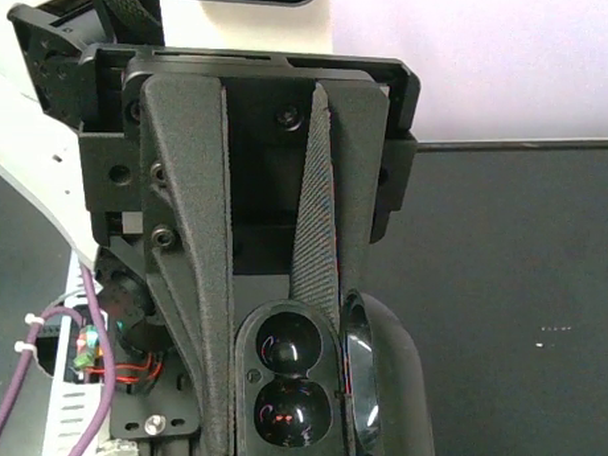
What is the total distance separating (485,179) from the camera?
69.6 centimetres

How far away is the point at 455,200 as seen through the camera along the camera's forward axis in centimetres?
66.4

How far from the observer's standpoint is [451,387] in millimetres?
501

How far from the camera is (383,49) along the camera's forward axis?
692 millimetres

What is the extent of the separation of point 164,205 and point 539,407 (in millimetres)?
451

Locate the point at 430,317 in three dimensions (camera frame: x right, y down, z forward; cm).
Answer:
(12.1, 8.6, 55.0)

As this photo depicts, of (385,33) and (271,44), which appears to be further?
(385,33)

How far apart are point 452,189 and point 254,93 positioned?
0.56 m

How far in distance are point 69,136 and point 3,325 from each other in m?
0.20

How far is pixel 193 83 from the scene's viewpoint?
5.66 inches

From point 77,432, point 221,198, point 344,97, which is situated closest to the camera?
point 221,198

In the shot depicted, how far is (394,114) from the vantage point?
0.18 m

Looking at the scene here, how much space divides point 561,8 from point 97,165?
67.5 centimetres

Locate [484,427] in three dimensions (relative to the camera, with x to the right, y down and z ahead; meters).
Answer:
(0.152, 0.168, 0.481)

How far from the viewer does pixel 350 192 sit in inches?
5.74

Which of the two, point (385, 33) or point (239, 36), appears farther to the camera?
point (385, 33)

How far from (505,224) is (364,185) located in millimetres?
543

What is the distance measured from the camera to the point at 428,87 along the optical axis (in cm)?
74.5

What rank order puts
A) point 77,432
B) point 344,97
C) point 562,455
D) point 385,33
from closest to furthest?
point 344,97 < point 77,432 < point 562,455 < point 385,33

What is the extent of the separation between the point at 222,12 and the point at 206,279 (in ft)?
0.35

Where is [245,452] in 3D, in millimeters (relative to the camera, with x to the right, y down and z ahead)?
(-11, 42, 106)

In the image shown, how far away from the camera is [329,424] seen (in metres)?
0.11

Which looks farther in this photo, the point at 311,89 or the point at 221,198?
the point at 311,89
